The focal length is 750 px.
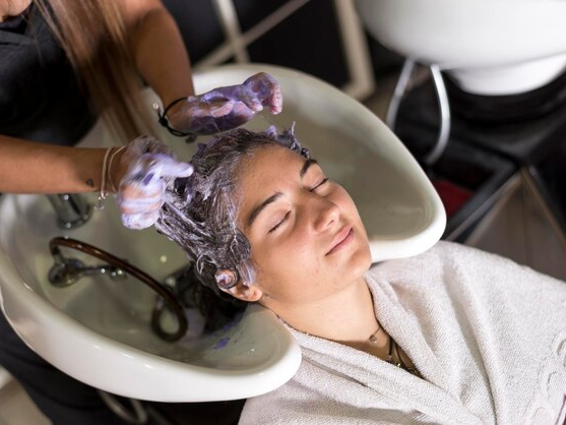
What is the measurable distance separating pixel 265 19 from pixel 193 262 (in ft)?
3.73

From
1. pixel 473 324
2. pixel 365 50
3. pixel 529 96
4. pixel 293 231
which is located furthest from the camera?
pixel 365 50

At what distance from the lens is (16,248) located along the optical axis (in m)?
1.19

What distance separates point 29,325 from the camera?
1074 millimetres

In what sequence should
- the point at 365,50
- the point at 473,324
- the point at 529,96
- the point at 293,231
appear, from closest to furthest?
the point at 293,231, the point at 473,324, the point at 529,96, the point at 365,50

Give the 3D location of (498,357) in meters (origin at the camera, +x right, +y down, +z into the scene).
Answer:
(0.35, 0.23, 1.21)

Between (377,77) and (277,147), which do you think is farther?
(377,77)

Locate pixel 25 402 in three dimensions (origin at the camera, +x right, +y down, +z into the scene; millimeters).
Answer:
(-617, 455, 1785)

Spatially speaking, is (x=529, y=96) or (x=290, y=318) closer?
(x=290, y=318)

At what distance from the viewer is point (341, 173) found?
1286mm

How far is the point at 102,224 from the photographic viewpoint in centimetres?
130

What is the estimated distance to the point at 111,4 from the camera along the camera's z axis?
1.23 meters

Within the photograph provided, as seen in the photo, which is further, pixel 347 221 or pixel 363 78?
pixel 363 78

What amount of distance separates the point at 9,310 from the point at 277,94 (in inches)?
20.2

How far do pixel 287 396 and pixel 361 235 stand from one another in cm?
28

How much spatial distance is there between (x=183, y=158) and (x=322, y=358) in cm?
44

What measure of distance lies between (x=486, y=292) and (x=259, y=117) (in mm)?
497

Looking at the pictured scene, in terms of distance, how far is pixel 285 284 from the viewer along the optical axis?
104 cm

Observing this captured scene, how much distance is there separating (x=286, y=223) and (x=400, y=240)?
219 millimetres

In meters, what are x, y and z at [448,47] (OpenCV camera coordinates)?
(0.32, -0.32, 1.47)

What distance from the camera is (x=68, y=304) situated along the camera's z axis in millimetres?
1219

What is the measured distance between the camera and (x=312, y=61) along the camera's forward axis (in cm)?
225

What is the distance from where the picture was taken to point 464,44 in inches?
57.0
